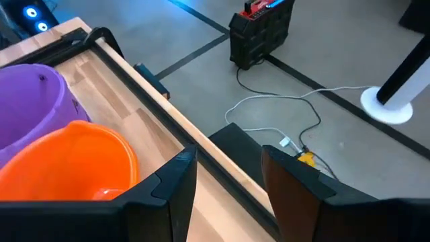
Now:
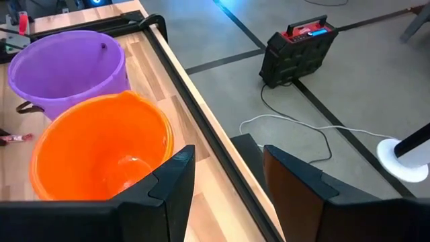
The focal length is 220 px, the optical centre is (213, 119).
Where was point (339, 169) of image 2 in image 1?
[331, 131]
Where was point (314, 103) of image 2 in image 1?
[290, 74]
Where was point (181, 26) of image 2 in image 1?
[137, 34]
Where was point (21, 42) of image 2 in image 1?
out of view
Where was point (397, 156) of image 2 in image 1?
[382, 102]
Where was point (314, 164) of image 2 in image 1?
[305, 134]
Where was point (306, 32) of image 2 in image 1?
[264, 5]
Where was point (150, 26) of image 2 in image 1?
[97, 41]
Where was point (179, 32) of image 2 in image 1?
[137, 40]
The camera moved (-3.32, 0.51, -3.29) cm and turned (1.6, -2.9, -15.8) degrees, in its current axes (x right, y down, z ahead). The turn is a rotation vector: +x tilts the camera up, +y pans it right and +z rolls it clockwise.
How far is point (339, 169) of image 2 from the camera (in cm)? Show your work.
Same point in image 1: (331, 131)
Lens distortion: small
Without the rotation = (331, 131) rotated by (-1.6, 2.9, 15.8) degrees = (337, 172)
Shift in y = 172 − 169 = 3 px, too small to triangulate
Depth by eye ≈ 133.1 cm
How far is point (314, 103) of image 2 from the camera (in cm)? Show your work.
Same point in image 1: (290, 74)
Lens distortion: small
Without the rotation = (290, 74) rotated by (-1.6, 2.9, 15.8) degrees = (311, 104)
Shift in x = 311 − 314 = -3 px, too small to triangulate
Depth by eye ≈ 163.9 cm
